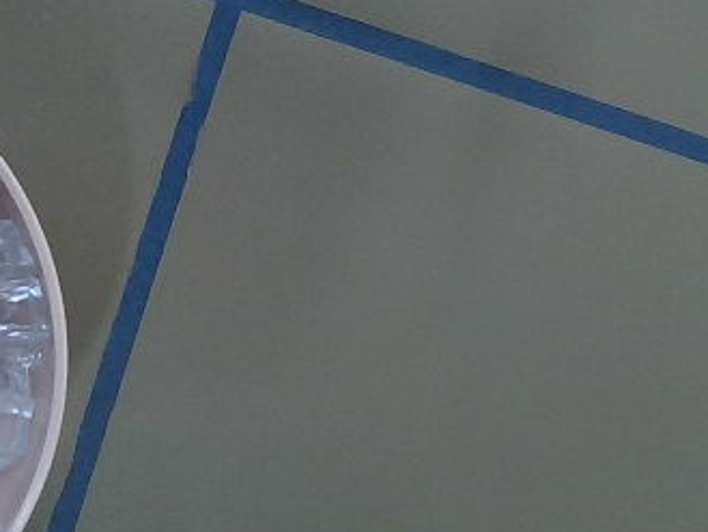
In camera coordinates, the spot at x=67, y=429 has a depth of 37.6 centimeters.
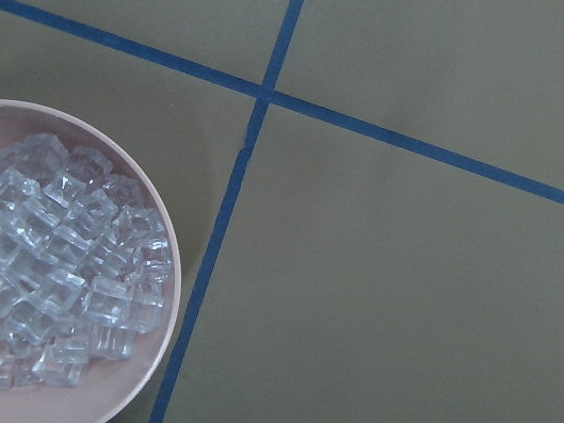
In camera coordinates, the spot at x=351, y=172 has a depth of 38.4 centimeters.
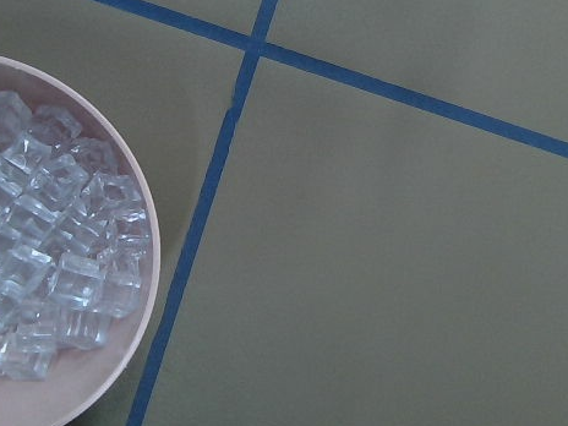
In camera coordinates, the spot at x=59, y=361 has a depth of 33.5 centimeters.
